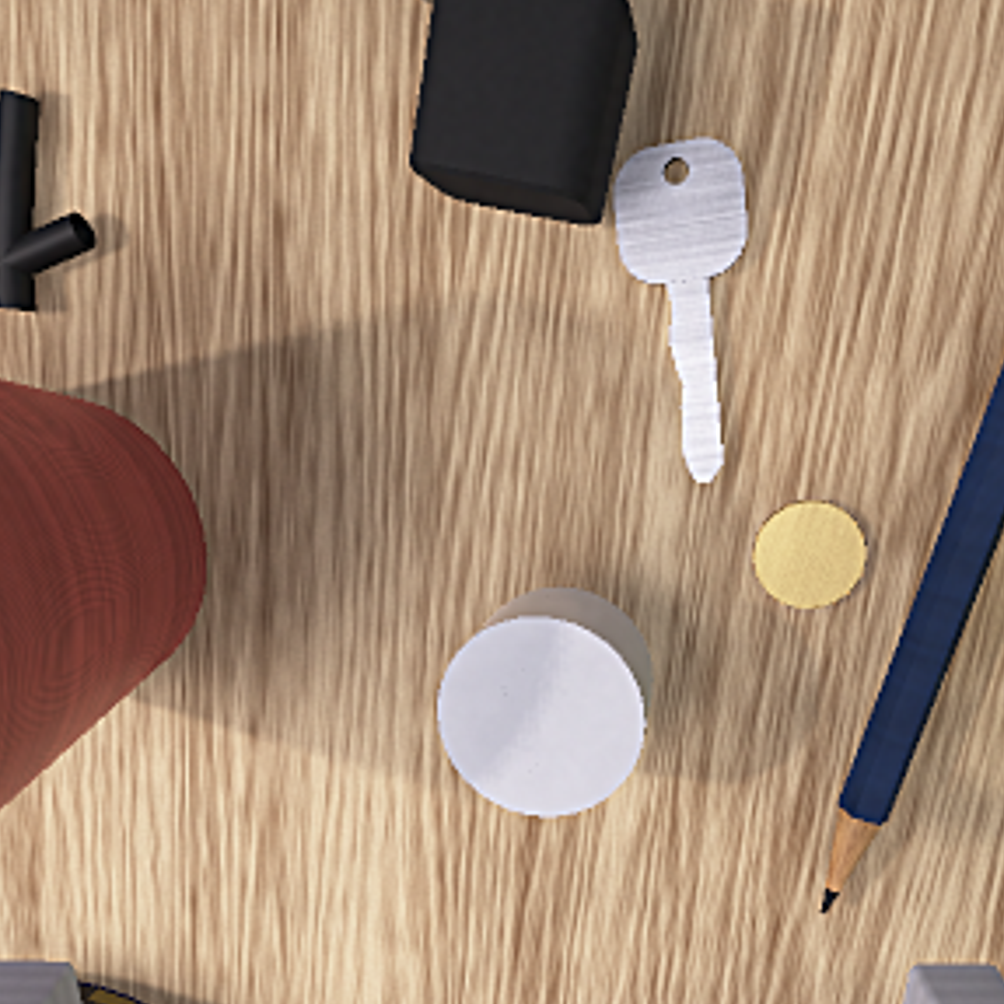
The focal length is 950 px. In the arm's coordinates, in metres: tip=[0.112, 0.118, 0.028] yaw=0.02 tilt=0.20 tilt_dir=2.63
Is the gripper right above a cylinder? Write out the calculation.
Cylinder: pixel (547, 701)
Where the gripper would land: (562, 794)
Gap right in the picture ≈ -0.003 m
Gap up in the picture ≈ 0.016 m
Picture right, in the arm's axes = (cos(yaw), sin(yaw)) = (cos(0.02), sin(0.02)) = (1.000, 0.020)
Picture up, in the arm's axes = (-sin(yaw), cos(yaw)) = (-0.020, 1.000)
Move = gap right · picture right + gap up · picture up = -0.003 · (1.000, 0.020) + 0.016 · (-0.020, 1.000) = (-0.003, 0.016) m
New position = tip + move = (0.112, 0.118) + (-0.003, 0.016) = (0.109, 0.134) m
Length of the move = √((-0.003)² + 0.016²) = 0.016 m
Lined up (within 0.02 m)? 0.016 < 0.02, so yes
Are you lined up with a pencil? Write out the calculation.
Pencil: pixel (963, 547)
Where the gripper would land: (562, 794)
Gap right in the picture ≈ 0.062 m
Gap up in the picture ≈ 0.042 m
Picture right, in the arm's axes = (cos(yaw), sin(yaw)) = (cos(0.02), sin(0.02)) = (1.000, 0.020)
Picture up, in the arm's axes = (-sin(yaw), cos(yaw)) = (-0.020, 1.000)
Move = gap right · picture right + gap up · picture up = 0.062 · (1.000, 0.020) + 0.042 · (-0.020, 1.000) = (0.061, 0.043) m
New position = tip + move = (0.112, 0.118) + (0.061, 0.043) = (0.173, 0.161) m
Length of the move = √(0.061² + 0.043²) = 0.075 m
Lined up (within 0.02 m)? 0.075 ≥ 0.02, so no
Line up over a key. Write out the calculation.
Key: pixel (683, 260)
Where the gripper would land: (562, 794)
Gap right in the picture ≈ 0.016 m
Gap up in the picture ≈ 0.086 m
Picture right, in the arm's axes = (cos(yaw), sin(yaw)) = (cos(0.02), sin(0.02)) = (1.000, 0.020)
Picture up, in the arm's axes = (-sin(yaw), cos(yaw)) = (-0.020, 1.000)
Move = gap right · picture right + gap up · picture up = 0.016 · (1.000, 0.020) + 0.086 · (-0.020, 1.000) = (0.014, 0.086) m
New position = tip + move = (0.112, 0.118) + (0.014, 0.086) = (0.126, 0.204) m
Length of the move = √(0.014² + 0.086²) = 0.087 m
Lined up before moving (within 0.02 m)? 0.087 ≥ 0.02, so no
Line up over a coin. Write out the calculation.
Coin: pixel (809, 554)
Where the gripper would land: (562, 794)
Gap right in the picture ≈ 0.039 m
Gap up in the picture ≈ 0.038 m
Picture right, in the arm's axes = (cos(yaw), sin(yaw)) = (cos(0.02), sin(0.02)) = (1.000, 0.020)
Picture up, in the arm's axes = (-sin(yaw), cos(yaw)) = (-0.020, 1.000)
Move = gap right · picture right + gap up · picture up = 0.039 · (1.000, 0.020) + 0.038 · (-0.020, 1.000) = (0.038, 0.039) m
New position = tip + move = (0.112, 0.118) + (0.038, 0.039) = (0.150, 0.157) m
Length of the move = √(0.038² + 0.039²) = 0.054 m
Lined up before moving (within 0.02 m)? 0.054 ≥ 0.02, so no
